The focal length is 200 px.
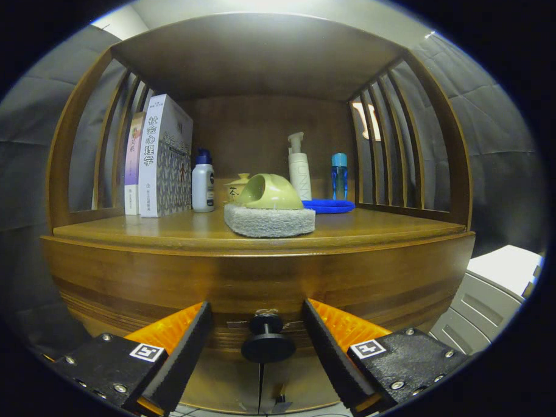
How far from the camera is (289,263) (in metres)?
0.140

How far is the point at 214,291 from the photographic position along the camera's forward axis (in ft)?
0.434

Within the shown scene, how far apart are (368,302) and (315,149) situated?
1.448 feet

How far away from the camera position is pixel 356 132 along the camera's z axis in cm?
47.9

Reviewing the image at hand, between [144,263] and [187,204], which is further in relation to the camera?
[187,204]

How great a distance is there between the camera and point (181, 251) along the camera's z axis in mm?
133

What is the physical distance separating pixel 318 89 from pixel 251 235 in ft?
1.635

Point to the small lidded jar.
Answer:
(237, 186)

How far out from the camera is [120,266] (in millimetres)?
122

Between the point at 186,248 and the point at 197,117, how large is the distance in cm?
47.4

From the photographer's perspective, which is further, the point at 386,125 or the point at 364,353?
the point at 386,125

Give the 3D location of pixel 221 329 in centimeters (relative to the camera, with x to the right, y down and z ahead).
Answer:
(-4.3, 11.5, 13.2)

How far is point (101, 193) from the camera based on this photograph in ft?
0.732

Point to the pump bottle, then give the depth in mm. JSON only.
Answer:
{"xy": [299, 168], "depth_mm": 410}

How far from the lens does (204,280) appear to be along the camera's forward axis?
0.432 feet

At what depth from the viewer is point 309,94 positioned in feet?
1.534

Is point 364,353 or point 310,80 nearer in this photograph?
point 364,353

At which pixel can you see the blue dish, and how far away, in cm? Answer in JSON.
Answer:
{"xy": [329, 206], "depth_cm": 34.3}

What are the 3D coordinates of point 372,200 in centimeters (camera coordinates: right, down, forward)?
(22.9, -2.5, 44.5)

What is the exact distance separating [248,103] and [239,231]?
1.530 ft

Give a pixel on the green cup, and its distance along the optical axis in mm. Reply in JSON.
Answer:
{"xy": [270, 192], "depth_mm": 167}
